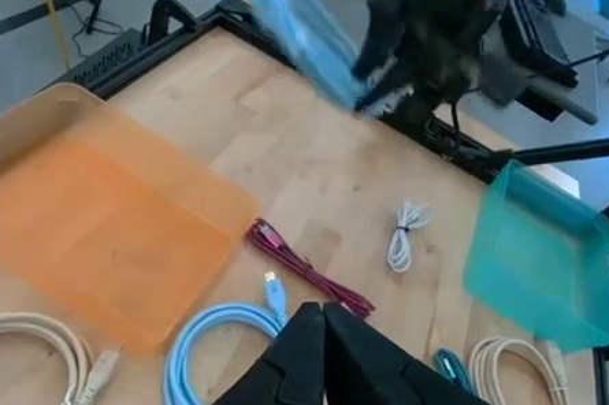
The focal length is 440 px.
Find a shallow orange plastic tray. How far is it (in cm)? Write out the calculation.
Pixel: (62, 188)
Edges: (25, 277), (129, 119)
Span in the image = √((129 - 25)² + (277 - 119)²) = 189 px
Actual span ≈ 19.4 cm
Depth = focal length · actual span / span in the image = 440 · 19.4 / 189 = 45.2 cm
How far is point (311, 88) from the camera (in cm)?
74.5
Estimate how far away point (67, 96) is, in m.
0.478
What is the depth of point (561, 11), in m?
1.296
